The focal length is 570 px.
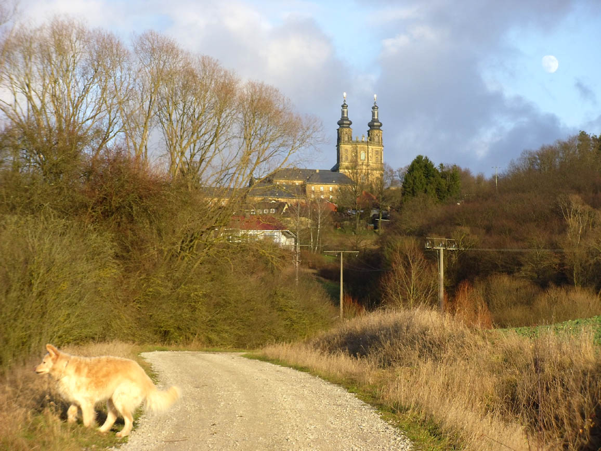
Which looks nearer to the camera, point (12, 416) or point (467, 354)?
point (12, 416)

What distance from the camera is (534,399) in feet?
34.0

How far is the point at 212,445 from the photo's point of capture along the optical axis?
267 inches

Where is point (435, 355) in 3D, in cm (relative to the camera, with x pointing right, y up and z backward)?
(318, -304, -1347)

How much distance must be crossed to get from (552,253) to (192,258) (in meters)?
31.1

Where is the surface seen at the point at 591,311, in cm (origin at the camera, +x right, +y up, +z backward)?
(1761, -522, -3475)

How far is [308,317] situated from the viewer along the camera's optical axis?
3528 cm

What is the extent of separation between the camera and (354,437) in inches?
290

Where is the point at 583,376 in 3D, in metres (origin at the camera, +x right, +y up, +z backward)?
(5.09, -2.72, -10.34)

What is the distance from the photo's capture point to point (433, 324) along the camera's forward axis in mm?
15531

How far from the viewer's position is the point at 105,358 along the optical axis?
7.21m

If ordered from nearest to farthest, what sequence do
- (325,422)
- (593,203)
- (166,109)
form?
(325,422) < (166,109) < (593,203)

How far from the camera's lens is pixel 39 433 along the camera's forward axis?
6.50m

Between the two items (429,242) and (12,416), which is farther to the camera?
(429,242)

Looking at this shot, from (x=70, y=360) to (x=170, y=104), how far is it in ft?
77.4

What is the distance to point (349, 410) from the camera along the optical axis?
8992 millimetres

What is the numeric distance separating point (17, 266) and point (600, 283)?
4168 cm

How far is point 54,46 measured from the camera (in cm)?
2436

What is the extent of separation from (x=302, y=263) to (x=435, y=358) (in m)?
45.0

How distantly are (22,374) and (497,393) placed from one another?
8.54 metres

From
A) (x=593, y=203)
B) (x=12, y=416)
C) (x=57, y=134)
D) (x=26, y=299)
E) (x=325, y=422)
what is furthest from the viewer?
(x=593, y=203)

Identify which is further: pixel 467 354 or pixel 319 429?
pixel 467 354

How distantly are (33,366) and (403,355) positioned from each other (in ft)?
27.7
